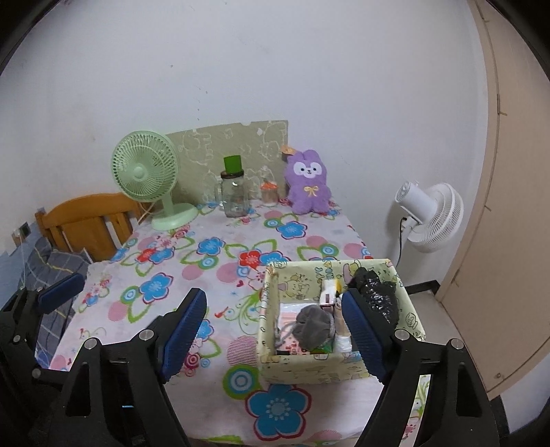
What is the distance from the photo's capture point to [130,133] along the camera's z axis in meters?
0.42

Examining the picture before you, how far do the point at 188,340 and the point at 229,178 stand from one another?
558 millimetres

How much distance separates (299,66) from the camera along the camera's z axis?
1.724 feet

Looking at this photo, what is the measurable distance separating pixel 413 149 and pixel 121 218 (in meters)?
1.27

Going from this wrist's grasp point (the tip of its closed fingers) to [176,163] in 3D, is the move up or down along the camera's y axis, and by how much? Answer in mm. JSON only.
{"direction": "up", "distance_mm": 233}

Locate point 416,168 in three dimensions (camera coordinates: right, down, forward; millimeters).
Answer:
(610, -286, 720)

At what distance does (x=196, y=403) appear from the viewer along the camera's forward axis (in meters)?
0.21

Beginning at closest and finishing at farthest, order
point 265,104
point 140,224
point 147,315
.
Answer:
point 147,315 < point 265,104 < point 140,224

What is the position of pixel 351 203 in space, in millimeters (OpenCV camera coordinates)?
(314, -130, 801)

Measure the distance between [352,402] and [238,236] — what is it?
0.47 metres

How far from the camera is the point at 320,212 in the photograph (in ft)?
2.13

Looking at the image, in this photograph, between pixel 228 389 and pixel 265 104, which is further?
pixel 265 104

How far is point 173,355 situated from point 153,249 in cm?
54.6

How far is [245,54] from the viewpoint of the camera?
496 millimetres

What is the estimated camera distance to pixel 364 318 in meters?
0.09

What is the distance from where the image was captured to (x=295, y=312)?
33.5 cm

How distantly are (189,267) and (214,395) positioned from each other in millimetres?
302

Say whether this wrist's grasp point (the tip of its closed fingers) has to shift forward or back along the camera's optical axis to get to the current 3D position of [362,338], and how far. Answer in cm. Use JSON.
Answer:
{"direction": "back", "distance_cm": 4.4}

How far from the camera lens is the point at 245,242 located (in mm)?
537

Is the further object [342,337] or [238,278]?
[238,278]

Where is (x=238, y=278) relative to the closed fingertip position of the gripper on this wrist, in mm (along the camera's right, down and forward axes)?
(-73, 51, 298)

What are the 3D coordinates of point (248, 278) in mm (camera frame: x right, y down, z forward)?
(-50, 87, 428)

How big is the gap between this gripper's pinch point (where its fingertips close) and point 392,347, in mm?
78

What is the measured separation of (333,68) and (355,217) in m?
0.59

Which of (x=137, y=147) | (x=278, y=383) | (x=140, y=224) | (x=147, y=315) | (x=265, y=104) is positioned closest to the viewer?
(x=278, y=383)

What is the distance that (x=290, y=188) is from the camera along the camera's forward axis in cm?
66.3
